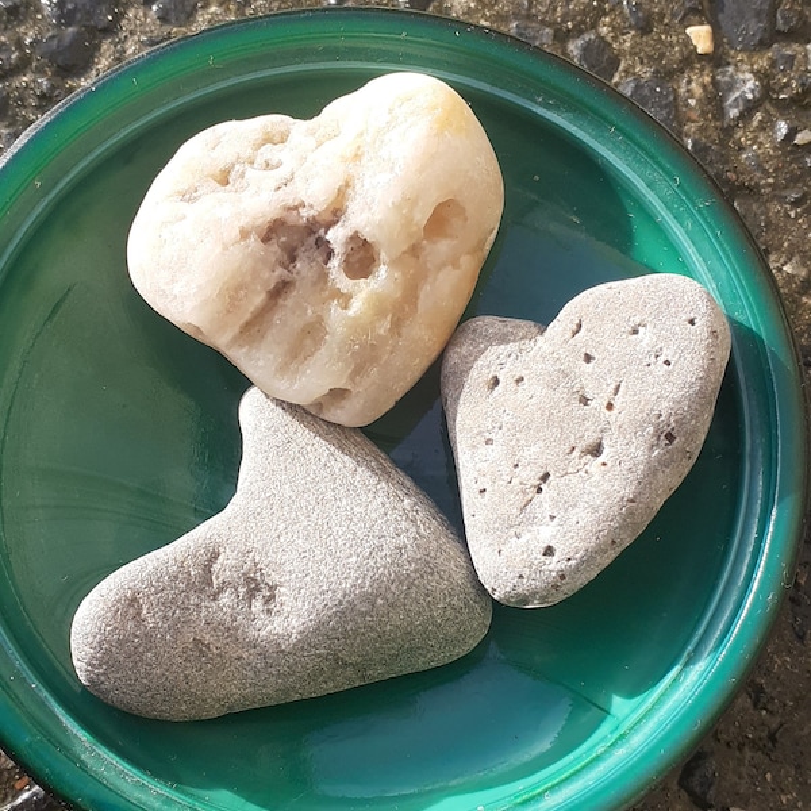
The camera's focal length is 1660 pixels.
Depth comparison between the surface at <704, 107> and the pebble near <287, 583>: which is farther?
the surface at <704, 107>

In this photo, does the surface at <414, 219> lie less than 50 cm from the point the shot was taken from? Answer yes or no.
yes

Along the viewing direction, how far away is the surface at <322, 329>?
22.1 cm

